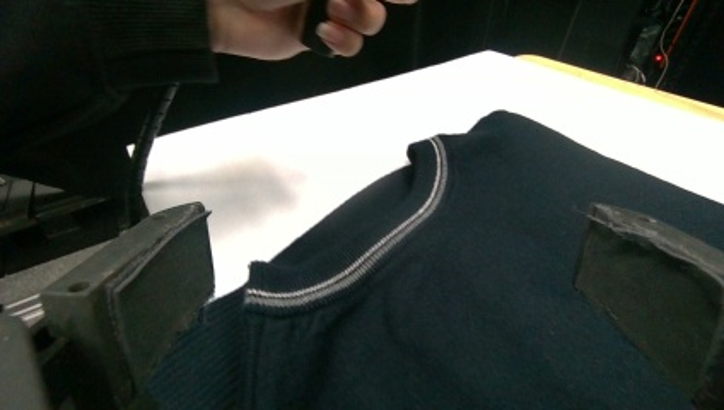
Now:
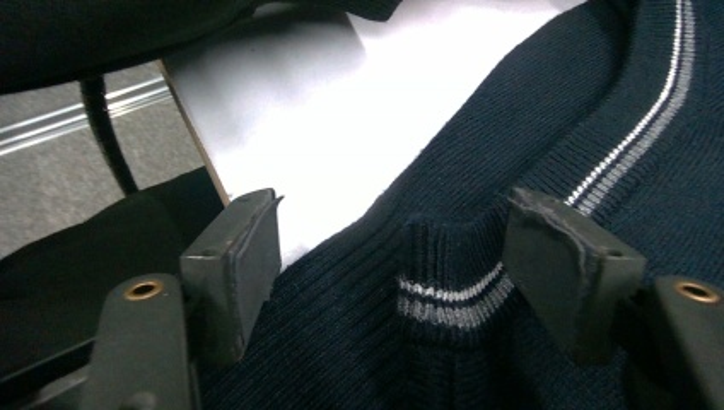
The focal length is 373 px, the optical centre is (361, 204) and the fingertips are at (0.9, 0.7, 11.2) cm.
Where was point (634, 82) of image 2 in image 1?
[407, 204]
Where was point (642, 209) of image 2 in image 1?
[391, 271]
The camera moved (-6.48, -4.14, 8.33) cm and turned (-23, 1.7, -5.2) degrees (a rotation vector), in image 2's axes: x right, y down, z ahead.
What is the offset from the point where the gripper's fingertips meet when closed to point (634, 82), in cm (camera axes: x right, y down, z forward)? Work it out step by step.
Match in image 1: (407, 204)
Lens distortion: small
Without the rotation = (407, 204) rotated by (23, -1.7, 5.2) degrees = (406, 50)
Shift in x = 406 − 634 = -228 px
Pixels from centre = 406 − 361 = 45 px
Depth = (focal length × move right − pixels from centre × move ahead) / shift = (373 × (-6.48) − 45 × 8.33) / (-228) = (-2417.04 − 374.85) / (-228) = -2791.89 / (-228) = 12.2 cm
Right of the camera = (x − centre x) × depth / focal length = (634 − 361) × 12.2 / 373 = 8.9 cm
Down from the camera = (y − centre y) × depth / focal length = (82 − 204) × 12.2 / 373 = -4.0 cm
Offset = (right, down, depth) − fingertips = (8.9, -4.0, 12.2) − (0.9, 0.7, 11.2) = (8.0, -4.7, 1.0) cm
Is that point where the fingertips would close? no
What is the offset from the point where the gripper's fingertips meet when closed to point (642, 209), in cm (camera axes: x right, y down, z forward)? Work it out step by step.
Match in image 1: (391, 271)
Lens distortion: small
Without the rotation = (391, 271) rotated by (23, -1.7, 5.2) degrees = (381, 121)
Shift in x = 381 − 642 = -261 px
Pixels from centre = 381 − 361 = 20 px
Depth = (focal length × move right − pixels from centre × move ahead) / shift = (373 × (-6.48) − 20 × 8.33) / (-261) = (-2417.04 − 166.6) / (-261) = -2583.64 / (-261) = 9.9 cm
Right of the camera = (x − centre x) × depth / focal length = (642 − 361) × 9.9 / 373 = 7.5 cm
Down from the camera = (y − centre y) × depth / focal length = (209 − 204) × 9.9 / 373 = 0.1 cm
Offset = (right, down, depth) − fingertips = (7.5, 0.1, 9.9) − (0.9, 0.7, 11.2) = (6.6, -0.6, -1.3) cm
Is that point where the fingertips would close? no
